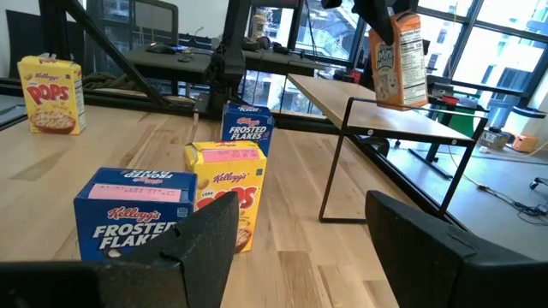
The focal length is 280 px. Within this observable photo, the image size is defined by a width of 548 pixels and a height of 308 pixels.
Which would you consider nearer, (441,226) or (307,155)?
(441,226)

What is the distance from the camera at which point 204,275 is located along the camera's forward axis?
7.1 cm

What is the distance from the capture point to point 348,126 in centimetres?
34.5

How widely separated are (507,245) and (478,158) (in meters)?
2.218

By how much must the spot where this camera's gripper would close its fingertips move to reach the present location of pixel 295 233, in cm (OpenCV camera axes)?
(1.1, 8.5, 25.8)

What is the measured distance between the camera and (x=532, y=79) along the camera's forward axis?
13.851 feet

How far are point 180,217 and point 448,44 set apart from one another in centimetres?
457.2

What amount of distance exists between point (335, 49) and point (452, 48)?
171.3cm

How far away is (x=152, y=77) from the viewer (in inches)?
40.24

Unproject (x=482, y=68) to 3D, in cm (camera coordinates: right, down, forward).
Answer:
(297.1, -125.8, 401.9)

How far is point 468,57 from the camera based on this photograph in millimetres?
3914

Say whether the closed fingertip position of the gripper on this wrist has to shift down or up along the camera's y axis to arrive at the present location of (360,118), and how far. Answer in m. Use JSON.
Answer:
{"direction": "up", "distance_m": 0.068}

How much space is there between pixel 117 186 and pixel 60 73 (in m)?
0.414

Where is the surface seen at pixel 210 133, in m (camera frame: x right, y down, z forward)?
(-0.159, -0.048, 0.638)

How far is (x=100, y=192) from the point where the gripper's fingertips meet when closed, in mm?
142

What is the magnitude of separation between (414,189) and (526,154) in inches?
215.28

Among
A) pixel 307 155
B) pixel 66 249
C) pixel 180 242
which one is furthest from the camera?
pixel 307 155

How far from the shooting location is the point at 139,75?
661mm

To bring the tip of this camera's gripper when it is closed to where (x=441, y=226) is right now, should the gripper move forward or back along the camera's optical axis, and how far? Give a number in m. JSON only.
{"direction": "back", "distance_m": 0.036}

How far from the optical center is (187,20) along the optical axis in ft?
10.025

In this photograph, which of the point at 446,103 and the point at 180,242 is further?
the point at 446,103

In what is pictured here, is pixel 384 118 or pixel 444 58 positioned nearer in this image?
pixel 384 118

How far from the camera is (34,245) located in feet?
0.909

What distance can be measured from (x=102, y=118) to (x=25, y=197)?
0.311m

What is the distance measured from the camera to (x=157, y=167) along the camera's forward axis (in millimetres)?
460

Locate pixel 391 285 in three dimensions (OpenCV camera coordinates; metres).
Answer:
(0.035, 0.041, 0.087)

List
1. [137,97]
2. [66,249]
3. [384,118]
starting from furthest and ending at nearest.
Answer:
[137,97], [384,118], [66,249]
